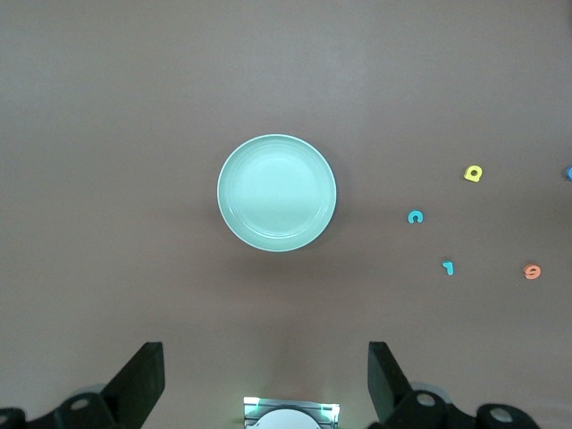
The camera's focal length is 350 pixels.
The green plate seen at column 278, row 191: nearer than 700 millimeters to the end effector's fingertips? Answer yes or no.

Yes.

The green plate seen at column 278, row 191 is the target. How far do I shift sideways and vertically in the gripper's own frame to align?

8 millimeters left / 70 millimeters up.

